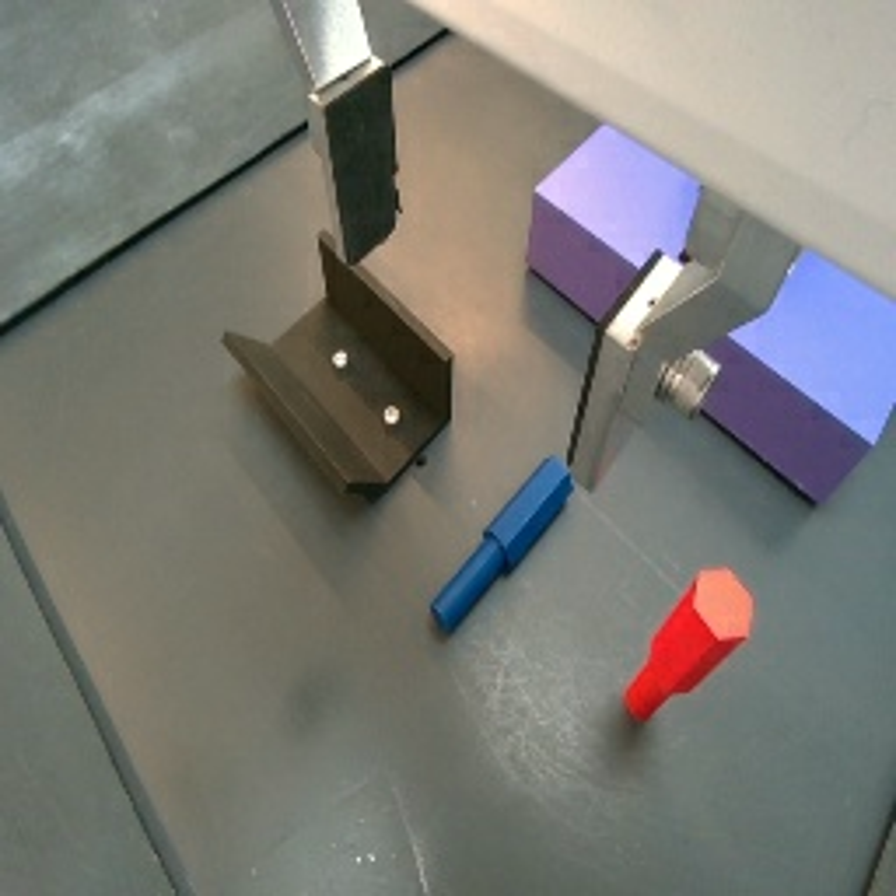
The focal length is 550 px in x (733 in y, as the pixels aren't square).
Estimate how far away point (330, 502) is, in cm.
33.4
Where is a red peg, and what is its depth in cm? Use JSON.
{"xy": [687, 649], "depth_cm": 21.2}
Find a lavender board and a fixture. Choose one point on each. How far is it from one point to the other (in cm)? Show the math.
Lavender board: pixel (603, 211), depth: about 36.6 cm
Fixture: pixel (351, 379), depth: about 36.5 cm
Gap across the image: about 18.9 cm
Depth gap = 36.6 - 36.5 = 0.1 cm
Straight-line distance = sqrt(gap across the image^2 + depth gap^2) = sqrt(18.9^2 + 0.1^2) = 18.9 cm
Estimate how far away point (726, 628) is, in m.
0.196
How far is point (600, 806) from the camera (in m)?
0.261
